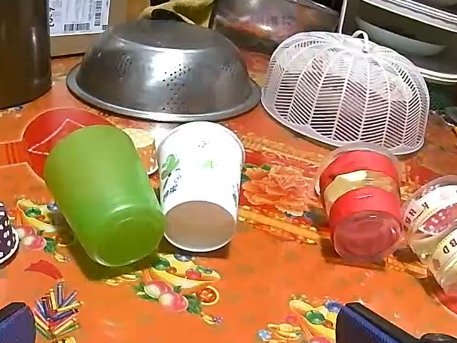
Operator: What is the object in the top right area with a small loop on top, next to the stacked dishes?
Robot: It is a white mesh dome that looks like a food cover.
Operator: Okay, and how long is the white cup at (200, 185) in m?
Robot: 0.097
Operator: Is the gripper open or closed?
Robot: It looks open.
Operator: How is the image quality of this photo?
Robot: The scene is brightly lit, but the picture is low in resolution and a little soft.
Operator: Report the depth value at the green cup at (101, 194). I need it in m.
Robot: 0.290
